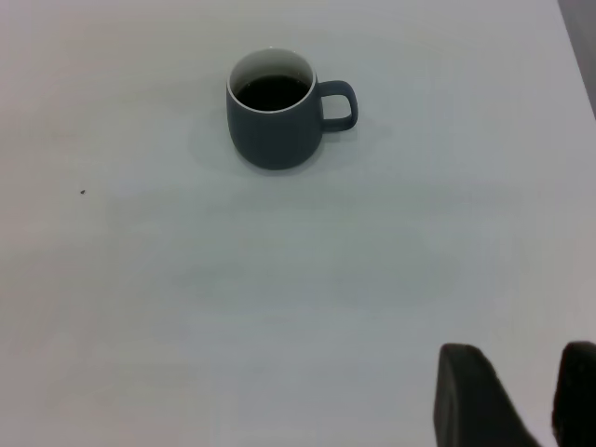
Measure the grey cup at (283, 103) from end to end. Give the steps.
Actual span ≈ 11.1 cm
Edge pixels: (249, 55), (316, 149)
Apparent span = √((316 - 249)² + (149 - 55)²) = 115 px
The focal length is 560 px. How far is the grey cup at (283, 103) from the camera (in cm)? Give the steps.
Distance = focal length · actual span / apparent span = 560 · 11.1 / 115 = 54.1 cm
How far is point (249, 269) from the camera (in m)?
0.523
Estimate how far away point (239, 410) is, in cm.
45.9
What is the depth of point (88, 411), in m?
0.460
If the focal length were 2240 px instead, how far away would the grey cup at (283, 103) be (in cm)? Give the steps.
Distance = focal length · actual span / apparent span = 2240 · 11.1 / 115 = 216.2 cm
